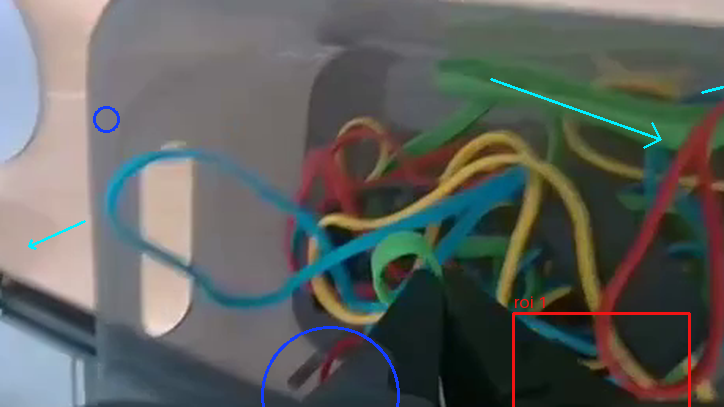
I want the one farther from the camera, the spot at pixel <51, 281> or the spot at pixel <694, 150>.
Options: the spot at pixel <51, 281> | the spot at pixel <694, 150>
the spot at pixel <51, 281>
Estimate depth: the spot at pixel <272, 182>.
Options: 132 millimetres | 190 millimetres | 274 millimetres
190 millimetres
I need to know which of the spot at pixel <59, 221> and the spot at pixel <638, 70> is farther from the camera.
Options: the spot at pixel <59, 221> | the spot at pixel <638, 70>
the spot at pixel <59, 221>
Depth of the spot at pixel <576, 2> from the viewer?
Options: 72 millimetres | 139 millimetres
139 millimetres
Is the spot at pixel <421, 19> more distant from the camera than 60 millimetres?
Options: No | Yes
Yes
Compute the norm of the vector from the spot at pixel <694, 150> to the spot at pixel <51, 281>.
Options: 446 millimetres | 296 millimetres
296 millimetres
